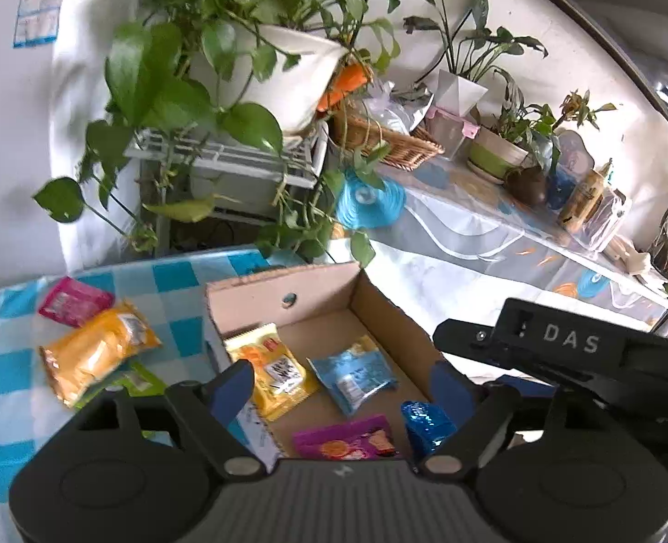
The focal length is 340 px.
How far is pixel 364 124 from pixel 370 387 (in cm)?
35.4

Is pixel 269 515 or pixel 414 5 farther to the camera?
pixel 414 5

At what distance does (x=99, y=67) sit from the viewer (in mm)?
276

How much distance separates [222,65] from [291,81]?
99mm

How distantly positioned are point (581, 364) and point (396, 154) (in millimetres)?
475

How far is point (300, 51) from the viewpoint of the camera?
0.991 ft

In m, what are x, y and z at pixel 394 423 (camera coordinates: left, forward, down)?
(-0.059, 0.310, 0.149)

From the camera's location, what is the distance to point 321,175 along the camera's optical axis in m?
0.368

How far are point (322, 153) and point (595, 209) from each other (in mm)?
641

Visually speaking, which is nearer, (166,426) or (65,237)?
(166,426)

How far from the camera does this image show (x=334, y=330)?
15.45 inches

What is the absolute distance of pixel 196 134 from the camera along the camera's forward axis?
0.323 m

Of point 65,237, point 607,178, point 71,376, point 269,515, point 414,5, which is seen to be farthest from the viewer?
point 607,178

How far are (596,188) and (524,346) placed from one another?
746 mm

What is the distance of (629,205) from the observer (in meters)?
0.551

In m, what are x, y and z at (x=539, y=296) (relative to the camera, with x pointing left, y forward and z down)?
(-0.432, 0.629, 0.050)

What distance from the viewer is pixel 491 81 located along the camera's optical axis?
24.50 inches

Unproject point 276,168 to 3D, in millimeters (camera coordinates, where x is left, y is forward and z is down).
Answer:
(63, 358, -112)

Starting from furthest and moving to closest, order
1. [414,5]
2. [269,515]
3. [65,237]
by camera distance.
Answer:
1. [414,5]
2. [65,237]
3. [269,515]

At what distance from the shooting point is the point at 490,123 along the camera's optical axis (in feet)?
2.271

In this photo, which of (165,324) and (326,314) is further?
(326,314)

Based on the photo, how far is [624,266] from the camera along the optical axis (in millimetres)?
675

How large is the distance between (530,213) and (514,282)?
0.540ft
